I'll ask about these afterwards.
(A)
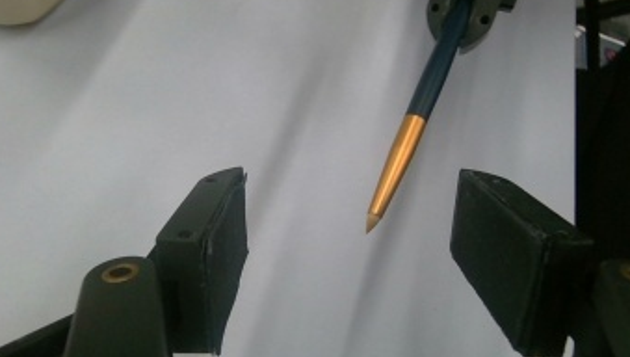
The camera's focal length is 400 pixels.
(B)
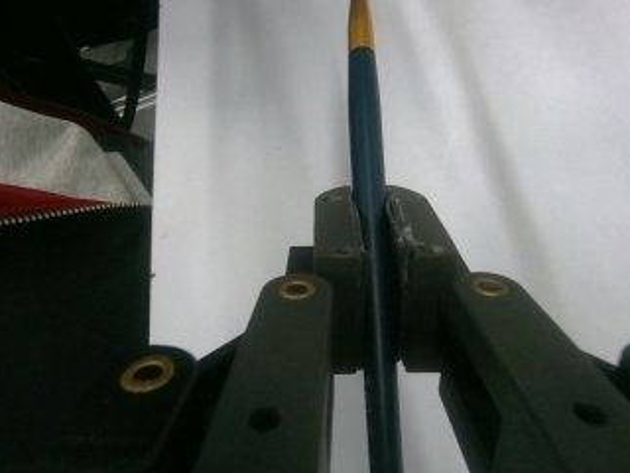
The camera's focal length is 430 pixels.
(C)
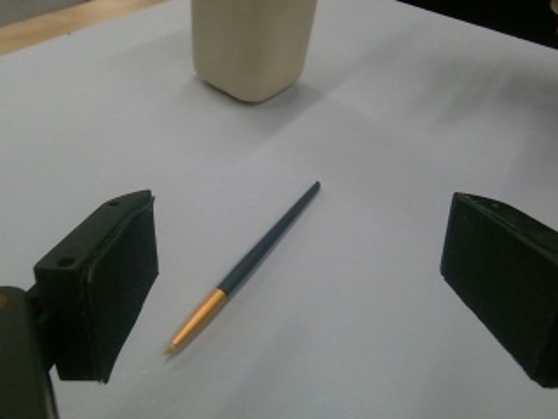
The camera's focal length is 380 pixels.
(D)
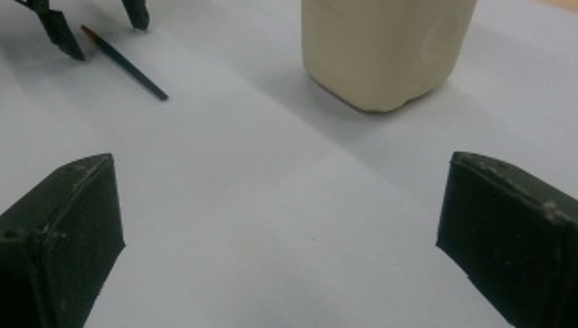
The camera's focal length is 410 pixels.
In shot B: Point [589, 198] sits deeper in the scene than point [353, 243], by 6.3 cm.
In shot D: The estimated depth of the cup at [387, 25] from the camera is 22.3 cm.
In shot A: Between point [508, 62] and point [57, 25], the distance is 24.5 cm.
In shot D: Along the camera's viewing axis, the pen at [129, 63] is 31.4 cm out.
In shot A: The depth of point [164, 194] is 17.6 cm.
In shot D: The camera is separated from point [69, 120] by 27.1 cm.
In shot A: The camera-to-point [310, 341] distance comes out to 16.5 cm.
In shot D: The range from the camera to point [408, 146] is 24.5 cm.
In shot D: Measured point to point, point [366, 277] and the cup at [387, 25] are 12.9 cm apart.
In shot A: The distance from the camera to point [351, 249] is 18.3 cm.
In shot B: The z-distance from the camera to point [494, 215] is 15.5 cm.
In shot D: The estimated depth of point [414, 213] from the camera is 20.9 cm.
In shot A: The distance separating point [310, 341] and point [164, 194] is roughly 8.9 cm.
